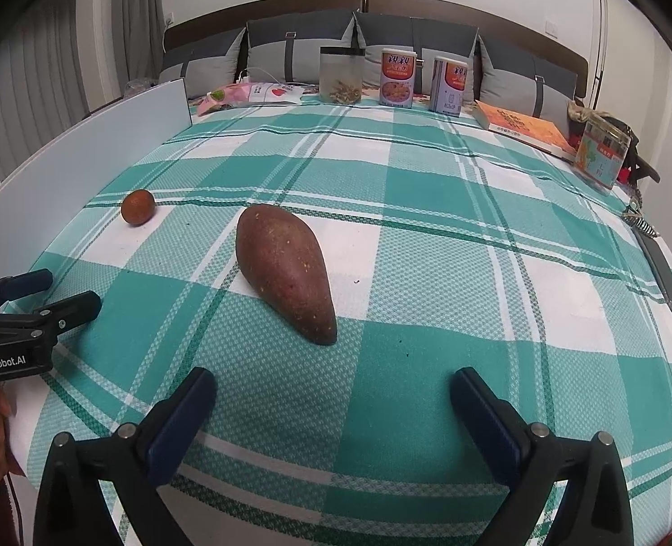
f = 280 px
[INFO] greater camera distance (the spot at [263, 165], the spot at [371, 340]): spot at [263, 165]
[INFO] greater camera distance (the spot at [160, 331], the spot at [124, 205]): spot at [124, 205]
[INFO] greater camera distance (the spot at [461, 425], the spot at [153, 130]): spot at [153, 130]
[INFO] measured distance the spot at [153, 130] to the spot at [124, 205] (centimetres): 24.3
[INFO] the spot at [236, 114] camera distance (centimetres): 43.1
